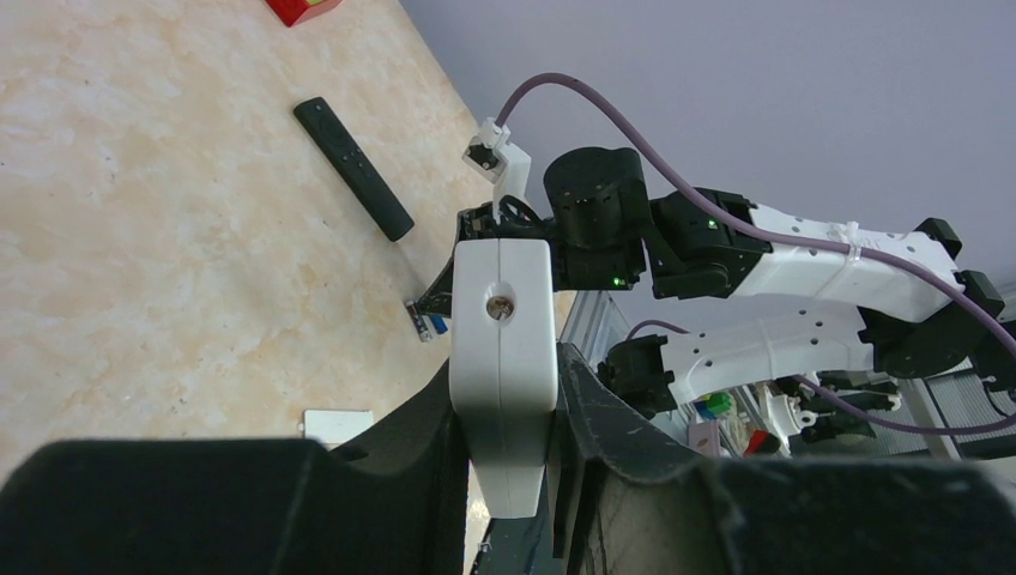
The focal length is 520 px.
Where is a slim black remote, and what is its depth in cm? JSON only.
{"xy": [330, 134], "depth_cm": 48.0}
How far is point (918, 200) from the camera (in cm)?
69.4
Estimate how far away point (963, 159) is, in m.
0.655
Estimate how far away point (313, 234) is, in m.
0.436
